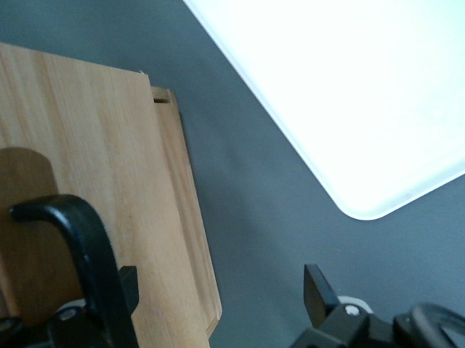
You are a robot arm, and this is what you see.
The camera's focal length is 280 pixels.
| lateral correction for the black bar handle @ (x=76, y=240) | left |
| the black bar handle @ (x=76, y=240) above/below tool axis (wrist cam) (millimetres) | 37 up |
